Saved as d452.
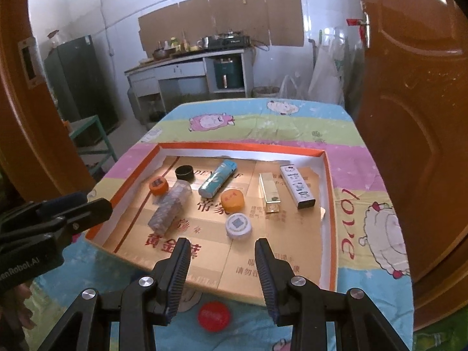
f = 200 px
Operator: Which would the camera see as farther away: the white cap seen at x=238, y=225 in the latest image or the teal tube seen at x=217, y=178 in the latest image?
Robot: The teal tube.
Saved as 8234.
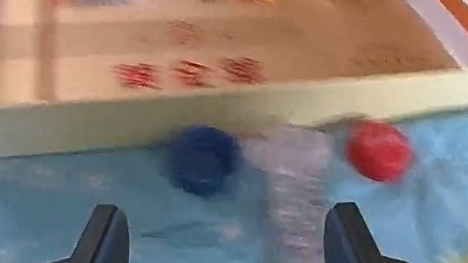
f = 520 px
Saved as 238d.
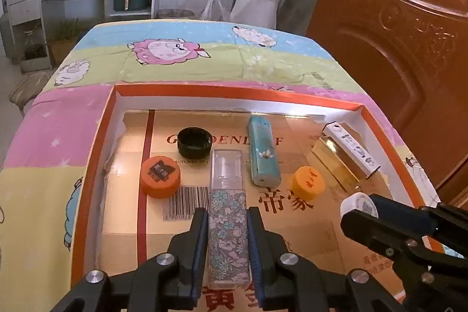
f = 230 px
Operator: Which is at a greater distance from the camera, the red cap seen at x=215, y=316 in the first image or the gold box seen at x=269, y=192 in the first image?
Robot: The gold box.
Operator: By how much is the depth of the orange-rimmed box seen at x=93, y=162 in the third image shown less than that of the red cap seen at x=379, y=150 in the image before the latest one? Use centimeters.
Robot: 8.8 centimeters.
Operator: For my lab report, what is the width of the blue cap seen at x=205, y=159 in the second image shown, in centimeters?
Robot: 3.1 centimeters.
